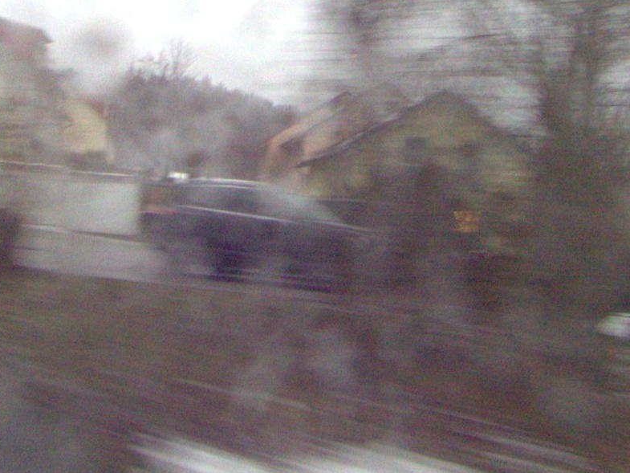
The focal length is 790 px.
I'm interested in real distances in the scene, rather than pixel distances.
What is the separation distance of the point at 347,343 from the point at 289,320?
70.5 inches

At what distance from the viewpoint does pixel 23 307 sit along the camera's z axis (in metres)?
7.29

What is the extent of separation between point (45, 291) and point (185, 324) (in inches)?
77.5

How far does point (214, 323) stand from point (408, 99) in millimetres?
3137

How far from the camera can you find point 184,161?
47.8 m

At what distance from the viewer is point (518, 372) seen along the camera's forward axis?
951cm

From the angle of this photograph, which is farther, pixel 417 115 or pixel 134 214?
pixel 134 214

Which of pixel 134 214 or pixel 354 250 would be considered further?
pixel 134 214

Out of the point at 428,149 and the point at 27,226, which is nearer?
the point at 428,149

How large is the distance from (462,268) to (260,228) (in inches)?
205

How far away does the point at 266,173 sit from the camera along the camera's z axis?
62283 millimetres

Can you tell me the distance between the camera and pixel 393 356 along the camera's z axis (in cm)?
678

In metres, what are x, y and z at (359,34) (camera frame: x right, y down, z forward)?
(0.34, -1.49, 6.16)

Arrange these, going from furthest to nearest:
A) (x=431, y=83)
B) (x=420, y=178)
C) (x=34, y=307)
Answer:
(x=420, y=178)
(x=431, y=83)
(x=34, y=307)

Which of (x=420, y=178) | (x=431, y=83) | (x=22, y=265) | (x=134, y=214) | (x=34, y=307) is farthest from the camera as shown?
(x=134, y=214)

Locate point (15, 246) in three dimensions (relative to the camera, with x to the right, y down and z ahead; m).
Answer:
(-3.71, 0.13, 9.43)

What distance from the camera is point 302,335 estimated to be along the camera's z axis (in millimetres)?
7238

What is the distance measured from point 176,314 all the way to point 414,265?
2640 millimetres

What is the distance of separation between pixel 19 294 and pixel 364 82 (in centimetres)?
419

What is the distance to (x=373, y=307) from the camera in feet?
20.0

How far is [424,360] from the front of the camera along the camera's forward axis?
289 inches

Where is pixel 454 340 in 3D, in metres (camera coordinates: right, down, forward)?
(1.52, 1.10, 9.34)

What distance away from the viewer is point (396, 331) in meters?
7.58
